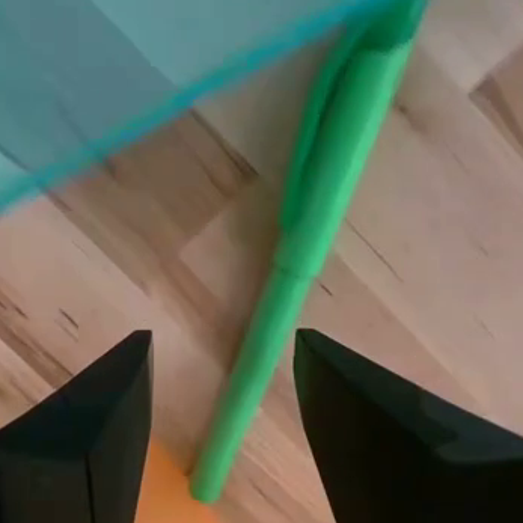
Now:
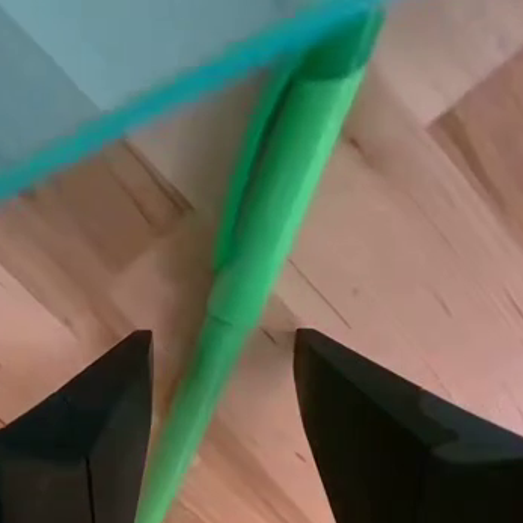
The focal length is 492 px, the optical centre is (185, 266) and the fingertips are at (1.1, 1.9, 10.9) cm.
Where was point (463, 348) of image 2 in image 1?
[507, 296]
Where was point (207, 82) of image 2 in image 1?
[261, 62]
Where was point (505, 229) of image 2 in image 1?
out of view
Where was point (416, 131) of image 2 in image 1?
[459, 97]
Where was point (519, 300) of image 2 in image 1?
out of view
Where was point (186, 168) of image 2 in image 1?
[252, 136]
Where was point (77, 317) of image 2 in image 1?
[152, 280]
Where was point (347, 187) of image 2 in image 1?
[398, 150]
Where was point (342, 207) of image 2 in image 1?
[394, 168]
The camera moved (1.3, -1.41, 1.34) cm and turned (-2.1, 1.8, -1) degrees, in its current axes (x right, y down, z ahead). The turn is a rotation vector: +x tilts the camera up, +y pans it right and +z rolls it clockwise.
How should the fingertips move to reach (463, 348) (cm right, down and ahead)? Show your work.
Match in image 1: (507, 296)
Lens distortion: small
Corrected for the turn = (507, 296) rotated by (2.1, -1.8, 1) degrees = (484, 283)
Parallax in y = 283 - 348 = -65 px
Pixels from centre = 283 - 266 = 17 px
Depth = (focal length * move down - pixels from centre * move ahead) / parallax = (492 * (-1.41) - 17 * 1.34) / (-65) = (-693.72 - 22.78) / (-65) = -716.5 / (-65) = 11.0 cm
Right of the camera = (x - centre x) * depth / focal length = (463 - 185) * 11.0 / 492 = 6.2 cm
Down from the camera = (y - centre y) * depth / focal length = (348 - 266) * 11.0 / 492 = 1.8 cm
From the fingertips = (right, down, depth) - fingertips = (6.2, 1.8, 11.0) - (1.1, 1.9, 10.9) = (5.1, -0.1, 0.1) cm
Between the fingers? no
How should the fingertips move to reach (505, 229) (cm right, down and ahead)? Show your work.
Match in image 1: out of view, so can't triangulate
Depth by eye: about 9.9 cm
Right of the camera = (x - centre x) * depth / focal length = (505 - 185) * 9.9 / 492 = 6.4 cm
Down from the camera = (y - centre y) * depth / focal length = (229 - 266) * 9.9 / 492 = -0.7 cm
From the fingertips = (right, down, depth) - fingertips = (6.4, -0.7, 9.9) - (1.1, 1.9, 10.9) = (5.3, -2.6, -1.0) cm
Between the fingers? no
